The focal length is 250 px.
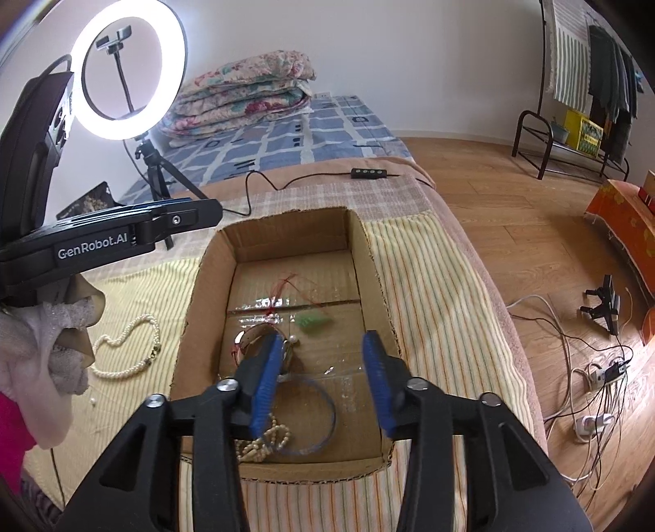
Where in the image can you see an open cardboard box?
(368, 261)

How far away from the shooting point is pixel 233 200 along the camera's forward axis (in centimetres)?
45.2

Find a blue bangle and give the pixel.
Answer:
[323, 413]

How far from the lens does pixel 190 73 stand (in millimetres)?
763

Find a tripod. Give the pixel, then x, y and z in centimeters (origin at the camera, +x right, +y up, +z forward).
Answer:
[157, 170], at (-28.8, 17.7, 34.6)

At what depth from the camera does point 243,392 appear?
0.241ft

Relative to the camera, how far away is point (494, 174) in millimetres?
1052

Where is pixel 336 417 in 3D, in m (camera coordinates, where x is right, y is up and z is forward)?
(0.012, -0.122, 0.186)

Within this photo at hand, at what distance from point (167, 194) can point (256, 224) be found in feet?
0.893

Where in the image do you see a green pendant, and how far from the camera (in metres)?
(312, 321), 0.254 metres

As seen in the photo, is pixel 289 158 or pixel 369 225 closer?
pixel 369 225

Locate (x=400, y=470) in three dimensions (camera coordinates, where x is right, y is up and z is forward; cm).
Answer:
(6.4, -16.3, 15.2)

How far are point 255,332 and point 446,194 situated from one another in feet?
3.309

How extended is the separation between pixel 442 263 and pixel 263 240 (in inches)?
8.69

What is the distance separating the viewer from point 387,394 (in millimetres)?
75

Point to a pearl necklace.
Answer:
(127, 347)

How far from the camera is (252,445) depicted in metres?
0.170

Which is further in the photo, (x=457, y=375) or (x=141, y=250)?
(x=457, y=375)

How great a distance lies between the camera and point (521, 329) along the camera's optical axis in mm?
520

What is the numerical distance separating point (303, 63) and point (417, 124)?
36.51 inches

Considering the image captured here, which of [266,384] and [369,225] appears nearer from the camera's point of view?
[266,384]

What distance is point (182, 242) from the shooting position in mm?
391
